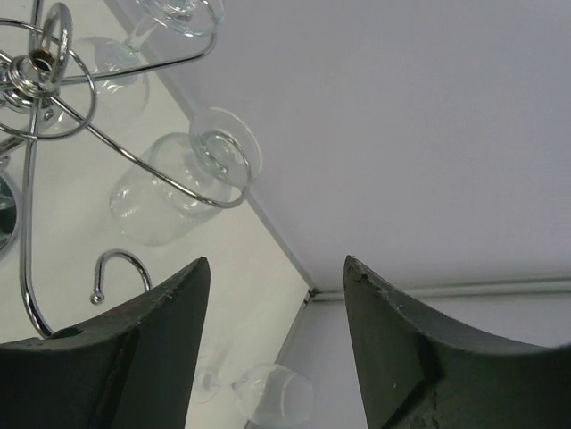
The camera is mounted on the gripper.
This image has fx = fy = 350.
Pixel (89, 149) is at a depth of 48.7 cm.
The estimated depth of pixel (261, 37) from the camera is 52.0 cm.
Of pixel (295, 328) and pixel (148, 349), nearest the camera position is pixel (148, 349).
When pixel (554, 221) and pixel (159, 46) are compared by camera distance, the farther is pixel (159, 46).
The camera sees pixel (316, 137) at a depth of 59.3 cm.
Pixel (261, 37) lies at a distance from pixel (148, 349) of about 53.1 cm.
The distance separating pixel (295, 328) and pixel (159, 46) is roughly 63.0 cm.
